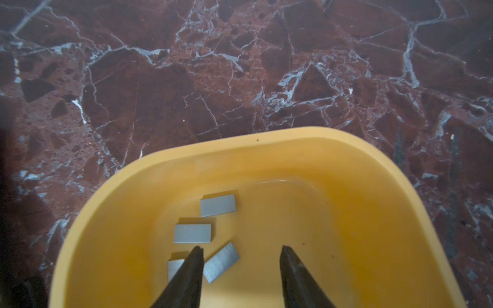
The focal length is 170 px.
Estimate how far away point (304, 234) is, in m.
0.135
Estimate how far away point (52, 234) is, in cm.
13.3
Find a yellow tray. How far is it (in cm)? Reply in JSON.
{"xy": [293, 133], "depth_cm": 8.8}
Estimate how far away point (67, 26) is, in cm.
18.2
